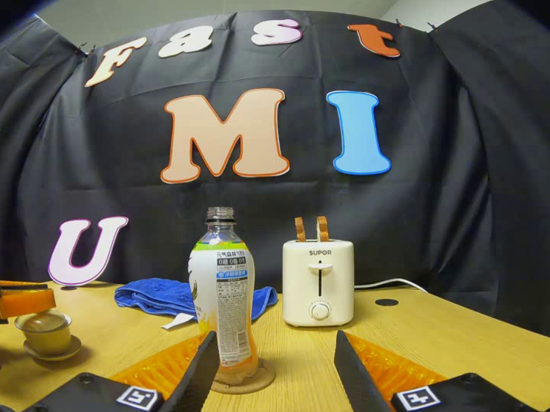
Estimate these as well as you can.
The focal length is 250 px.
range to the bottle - 21 cm
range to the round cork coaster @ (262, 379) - 24 cm
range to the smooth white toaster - 41 cm
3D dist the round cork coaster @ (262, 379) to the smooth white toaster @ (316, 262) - 23 cm
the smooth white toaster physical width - 13 cm
